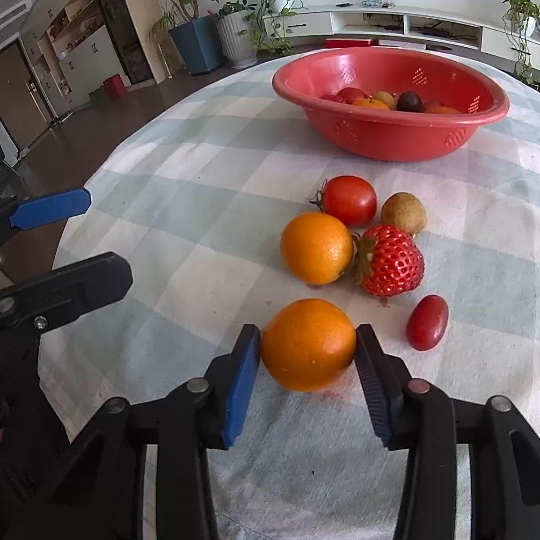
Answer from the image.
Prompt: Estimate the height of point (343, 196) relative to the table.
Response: about 2.3 cm

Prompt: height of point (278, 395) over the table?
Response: about 0.0 cm

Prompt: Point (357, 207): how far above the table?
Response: about 1.8 cm

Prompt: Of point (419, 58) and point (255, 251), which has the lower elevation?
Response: point (255, 251)

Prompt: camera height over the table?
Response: about 13.2 cm

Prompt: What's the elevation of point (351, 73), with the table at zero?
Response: about 2.9 cm

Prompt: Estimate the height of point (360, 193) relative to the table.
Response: about 2.3 cm

